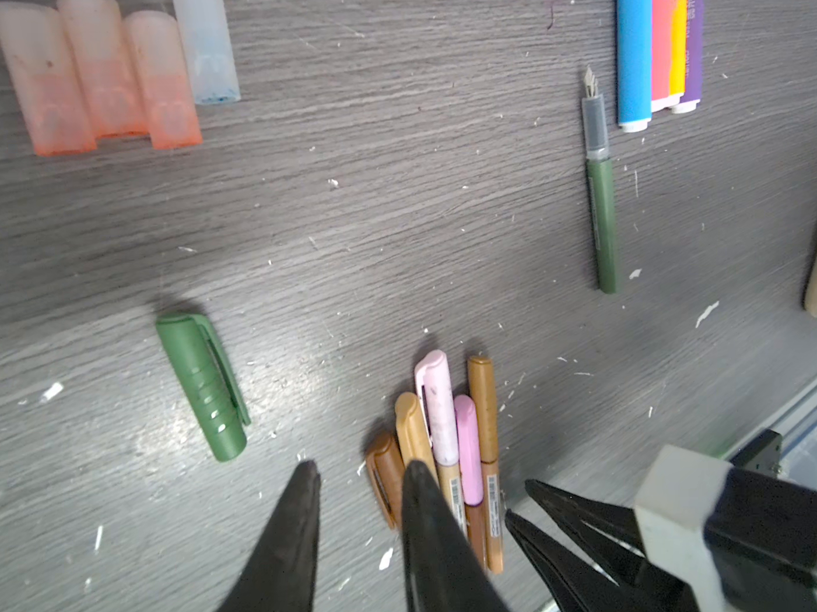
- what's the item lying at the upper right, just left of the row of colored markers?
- It's an uncapped fountain pen with a green barrel.
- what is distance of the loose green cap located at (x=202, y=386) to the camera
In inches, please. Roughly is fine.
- 6 inches.
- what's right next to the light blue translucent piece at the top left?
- Three translucent orange-red pieces are lying next to it.
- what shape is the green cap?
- Tubular with a side clip
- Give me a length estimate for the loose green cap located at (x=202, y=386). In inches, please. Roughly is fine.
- 2 inches.
